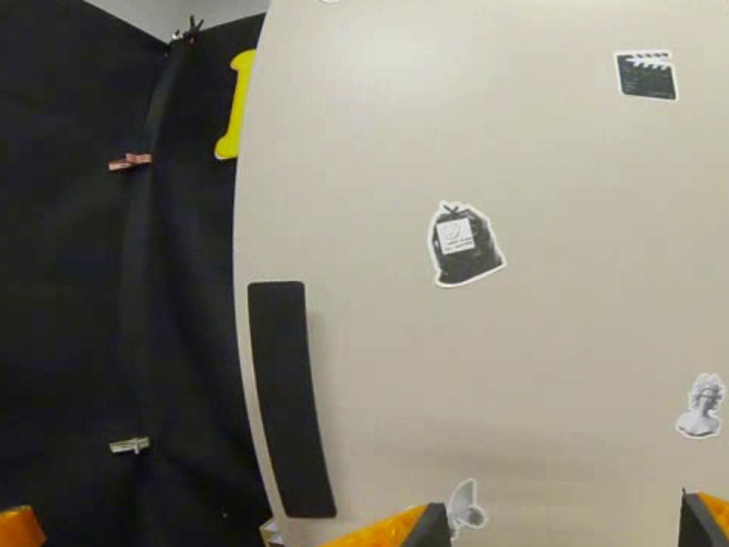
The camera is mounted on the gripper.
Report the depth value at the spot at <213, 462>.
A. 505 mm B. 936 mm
B
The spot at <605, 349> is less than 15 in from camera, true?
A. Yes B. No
A
